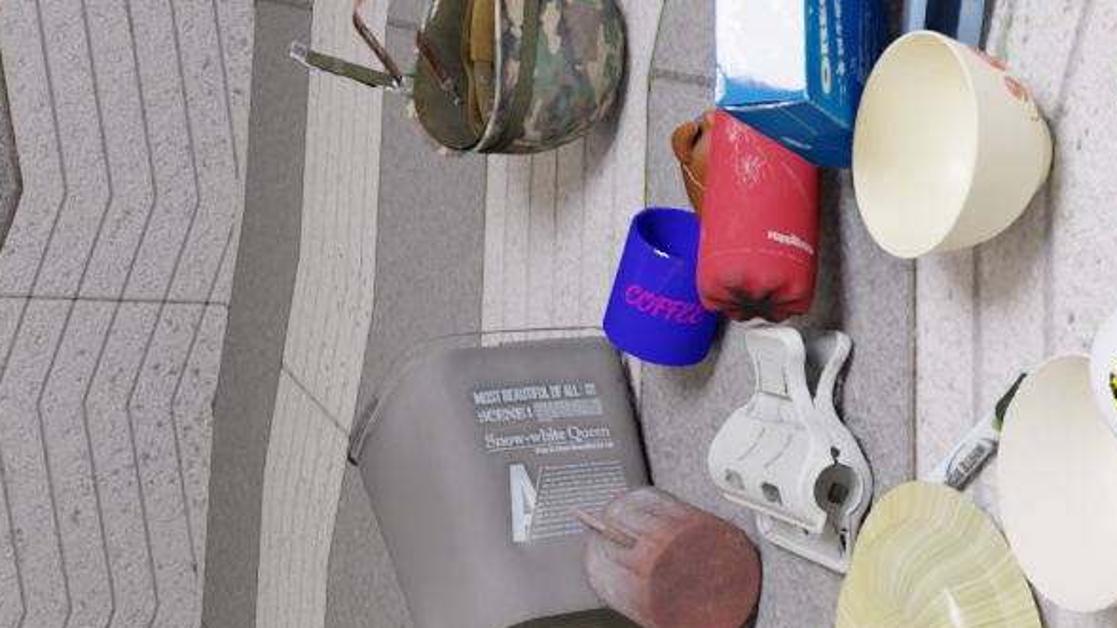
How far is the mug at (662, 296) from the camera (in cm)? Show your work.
Edges: (662, 206), (662, 365)
True size ≈ 11.4 cm
Size in pixels = 365 - 206 = 159 px
Focal length ≈ 1740 px
Depth = focal length · true size / size in pixels = 1740 · 11.4 / 159 = 124.8 cm
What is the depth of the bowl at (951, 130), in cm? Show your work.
Edges: (922, 29), (922, 257)
True size ≈ 12.0 cm
Size in pixels = 257 - 29 = 228 px
Depth = focal length · true size / size in pixels = 1740 · 12.0 / 228 = 91.6 cm
